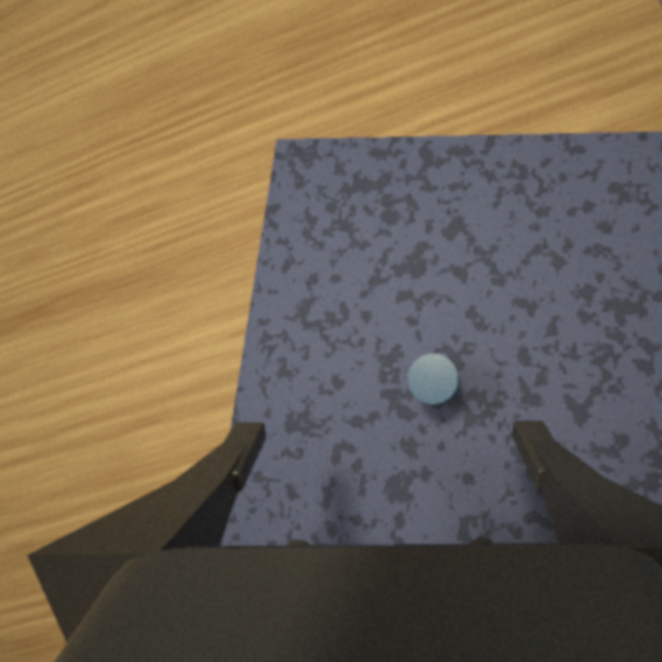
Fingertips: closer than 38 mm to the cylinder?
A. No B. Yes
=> A
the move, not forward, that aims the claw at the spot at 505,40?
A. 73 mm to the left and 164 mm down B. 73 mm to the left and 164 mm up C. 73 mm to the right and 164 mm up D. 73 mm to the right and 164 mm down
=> C
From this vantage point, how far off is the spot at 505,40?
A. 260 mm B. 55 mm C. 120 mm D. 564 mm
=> A
